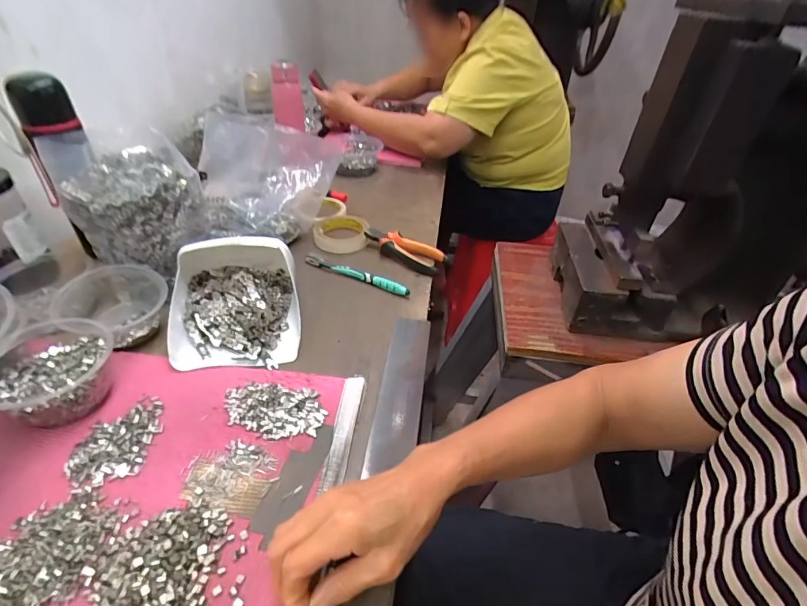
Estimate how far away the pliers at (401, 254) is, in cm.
70.8
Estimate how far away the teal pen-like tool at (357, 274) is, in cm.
65.5
